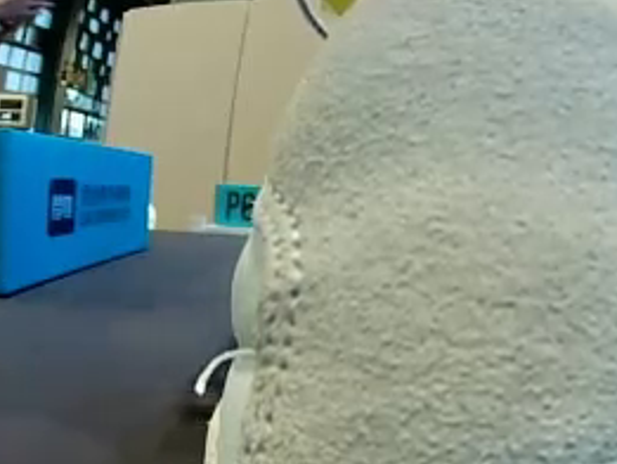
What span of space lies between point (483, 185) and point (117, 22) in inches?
277.70

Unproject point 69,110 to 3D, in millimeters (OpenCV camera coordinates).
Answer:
(-3131, -1601, 5815)

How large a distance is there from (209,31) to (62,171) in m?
2.30

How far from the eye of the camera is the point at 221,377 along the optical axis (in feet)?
0.83

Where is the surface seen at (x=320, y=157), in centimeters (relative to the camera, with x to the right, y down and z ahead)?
(0.1, -0.8, 5.5)

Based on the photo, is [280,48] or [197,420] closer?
[197,420]

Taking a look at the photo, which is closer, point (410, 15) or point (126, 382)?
point (410, 15)

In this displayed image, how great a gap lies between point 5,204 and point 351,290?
16.71 inches

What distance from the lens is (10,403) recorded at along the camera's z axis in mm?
193

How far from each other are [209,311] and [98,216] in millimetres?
258

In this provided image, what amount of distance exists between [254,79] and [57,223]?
2134 mm

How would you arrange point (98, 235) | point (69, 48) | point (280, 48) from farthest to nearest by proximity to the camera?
point (69, 48), point (280, 48), point (98, 235)

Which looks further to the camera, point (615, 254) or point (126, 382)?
point (126, 382)

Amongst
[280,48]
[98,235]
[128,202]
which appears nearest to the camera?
[98,235]

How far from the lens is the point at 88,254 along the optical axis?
54.1 centimetres

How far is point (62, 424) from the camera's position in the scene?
0.18 meters

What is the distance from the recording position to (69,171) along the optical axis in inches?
19.15

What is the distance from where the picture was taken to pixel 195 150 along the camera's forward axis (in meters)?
2.55

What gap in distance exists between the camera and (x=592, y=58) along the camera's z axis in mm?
48

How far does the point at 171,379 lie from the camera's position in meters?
0.24

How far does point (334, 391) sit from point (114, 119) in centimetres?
288.8

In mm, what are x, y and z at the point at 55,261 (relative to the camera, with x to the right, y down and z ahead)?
(-262, 22, 466)

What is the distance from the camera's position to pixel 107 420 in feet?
0.63
